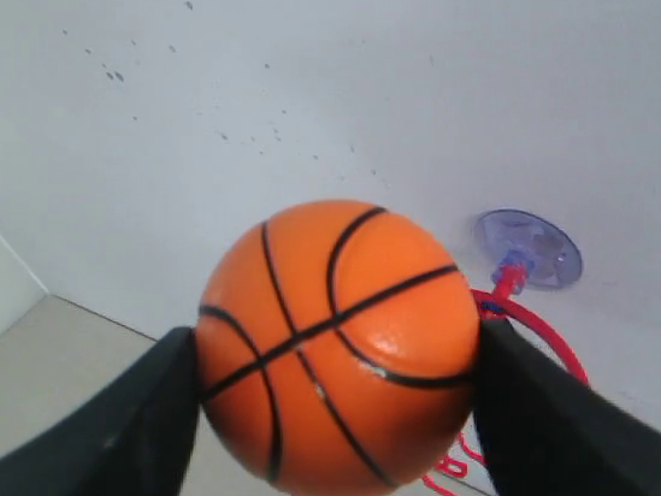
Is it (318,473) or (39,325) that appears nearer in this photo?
(318,473)

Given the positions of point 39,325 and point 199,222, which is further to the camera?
point 39,325

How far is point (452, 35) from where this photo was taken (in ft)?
0.561

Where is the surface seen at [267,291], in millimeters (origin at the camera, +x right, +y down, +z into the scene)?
(-11, 8, 105)

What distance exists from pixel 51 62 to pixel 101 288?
1.100ft

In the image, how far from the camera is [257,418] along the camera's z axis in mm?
103

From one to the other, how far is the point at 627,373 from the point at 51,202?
45.8cm

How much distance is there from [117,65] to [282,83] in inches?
4.36

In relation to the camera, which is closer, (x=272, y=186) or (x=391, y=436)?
(x=391, y=436)

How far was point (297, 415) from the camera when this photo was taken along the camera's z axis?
100 mm

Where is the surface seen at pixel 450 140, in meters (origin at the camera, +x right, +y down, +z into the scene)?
(0.041, -0.037, 0.200)

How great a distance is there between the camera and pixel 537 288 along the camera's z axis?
226 mm

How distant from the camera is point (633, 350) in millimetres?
223

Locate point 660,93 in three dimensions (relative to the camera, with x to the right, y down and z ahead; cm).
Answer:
(8.3, -3.9, 14.8)

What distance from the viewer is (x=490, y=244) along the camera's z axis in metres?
0.225

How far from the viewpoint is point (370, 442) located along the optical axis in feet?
0.331

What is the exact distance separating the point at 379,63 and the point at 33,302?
72.5 centimetres

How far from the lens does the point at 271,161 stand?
0.273 m

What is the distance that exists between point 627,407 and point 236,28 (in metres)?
0.220

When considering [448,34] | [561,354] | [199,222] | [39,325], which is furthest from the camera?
[39,325]

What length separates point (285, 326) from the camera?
4.00 inches

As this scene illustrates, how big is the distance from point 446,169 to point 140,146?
0.202 meters

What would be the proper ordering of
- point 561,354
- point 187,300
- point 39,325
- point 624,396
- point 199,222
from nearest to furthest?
point 561,354 → point 624,396 → point 199,222 → point 187,300 → point 39,325
